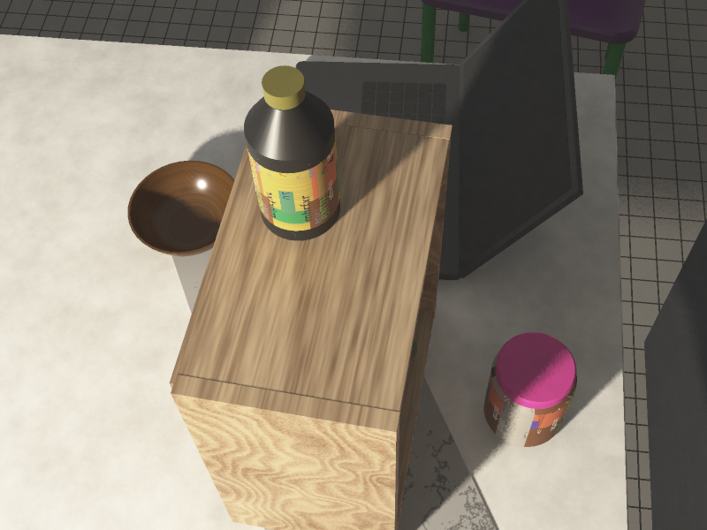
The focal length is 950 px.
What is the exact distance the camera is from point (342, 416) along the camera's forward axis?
0.697 metres

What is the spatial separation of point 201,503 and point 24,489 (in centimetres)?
19.4

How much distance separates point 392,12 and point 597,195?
1.428 m

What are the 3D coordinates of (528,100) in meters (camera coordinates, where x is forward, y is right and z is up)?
(1.112, 0.205, 0.194)

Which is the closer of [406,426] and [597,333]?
[406,426]

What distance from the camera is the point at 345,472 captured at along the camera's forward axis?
2.581 feet

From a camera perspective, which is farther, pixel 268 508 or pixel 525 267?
pixel 525 267

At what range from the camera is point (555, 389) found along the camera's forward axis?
937 mm

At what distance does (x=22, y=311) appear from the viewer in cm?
113.7

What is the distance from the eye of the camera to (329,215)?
2.520 feet

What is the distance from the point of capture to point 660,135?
2245 millimetres

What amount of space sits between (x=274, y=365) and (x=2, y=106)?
785 mm

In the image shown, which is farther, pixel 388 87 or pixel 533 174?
pixel 388 87

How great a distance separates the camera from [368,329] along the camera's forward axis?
0.734m

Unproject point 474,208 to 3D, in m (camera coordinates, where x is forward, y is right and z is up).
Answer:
(1.144, 0.146, 0.069)

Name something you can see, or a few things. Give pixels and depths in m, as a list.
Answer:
- jar (529, 389): 0.939 m
- bottle (293, 157): 0.687 m
- bowl (180, 208): 1.202 m

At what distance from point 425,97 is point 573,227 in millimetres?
270

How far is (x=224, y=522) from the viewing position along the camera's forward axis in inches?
39.16
